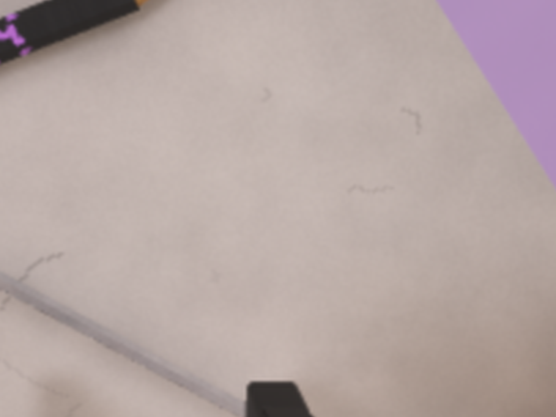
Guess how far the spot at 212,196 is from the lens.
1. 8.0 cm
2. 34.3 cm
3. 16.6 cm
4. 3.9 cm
3. 16.6 cm
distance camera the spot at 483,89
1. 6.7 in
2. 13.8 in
1. 6.7 in
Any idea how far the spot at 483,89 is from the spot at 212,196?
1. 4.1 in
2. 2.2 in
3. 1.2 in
2. 2.2 in
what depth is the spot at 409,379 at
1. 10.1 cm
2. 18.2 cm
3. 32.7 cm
2. 18.2 cm
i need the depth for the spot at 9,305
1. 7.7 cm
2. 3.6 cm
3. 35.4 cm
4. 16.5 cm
4. 16.5 cm
